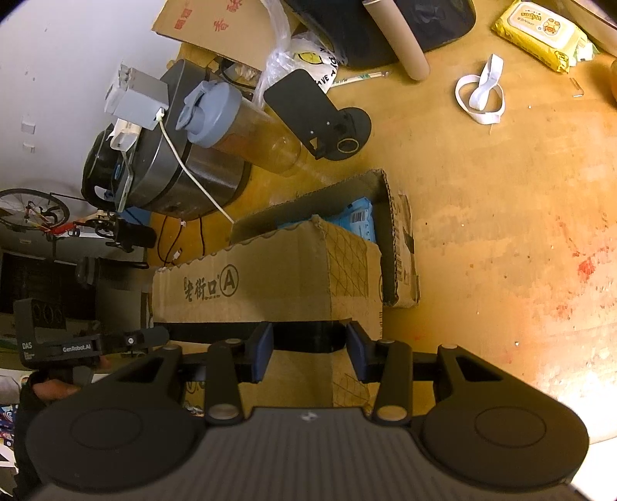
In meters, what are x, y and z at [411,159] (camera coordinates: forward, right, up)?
(0.320, 0.129, 0.122)

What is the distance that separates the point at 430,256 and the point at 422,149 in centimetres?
13.4

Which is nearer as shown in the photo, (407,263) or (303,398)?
(303,398)

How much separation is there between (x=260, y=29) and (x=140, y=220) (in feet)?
2.215

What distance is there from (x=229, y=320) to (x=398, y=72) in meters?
0.403

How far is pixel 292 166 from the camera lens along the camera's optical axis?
0.423m

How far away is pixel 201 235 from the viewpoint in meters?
0.573

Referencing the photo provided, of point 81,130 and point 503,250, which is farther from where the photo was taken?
point 81,130

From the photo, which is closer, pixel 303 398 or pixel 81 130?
pixel 303 398

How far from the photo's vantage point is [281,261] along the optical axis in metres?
0.145

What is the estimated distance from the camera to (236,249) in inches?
6.64

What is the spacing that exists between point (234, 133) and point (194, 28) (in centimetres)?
36.6

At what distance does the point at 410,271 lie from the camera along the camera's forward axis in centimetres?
27.9

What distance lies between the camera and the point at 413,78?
290 millimetres

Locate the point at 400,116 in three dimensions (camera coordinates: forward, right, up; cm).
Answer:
(33.5, 12.6, 19.1)

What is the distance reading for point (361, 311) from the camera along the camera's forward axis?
15.3cm

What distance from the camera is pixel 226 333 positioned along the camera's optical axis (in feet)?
0.555

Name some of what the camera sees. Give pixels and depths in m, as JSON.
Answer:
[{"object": "white strap", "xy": [481, 92], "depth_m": 0.243}]
